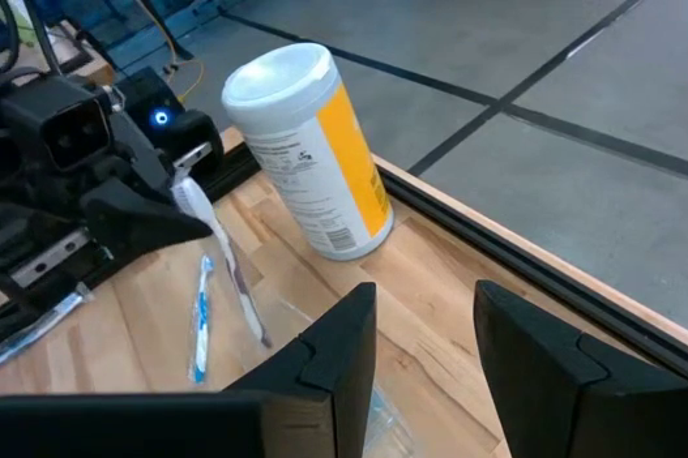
Horizontally, the toothbrush seen at (189, 196) is offset from the gripper to the left.
Projected onto the approach axis, the distance from the fingertips to the toothbrush seen at (189, 196) comes to 17 cm.
The lateral and vertical move bringing the gripper in line with the yellow label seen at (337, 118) is 6 cm to the left and 2 cm up.
Along the gripper's pointing direction, the yellow label lies ahead of the fingertips by 30 cm.
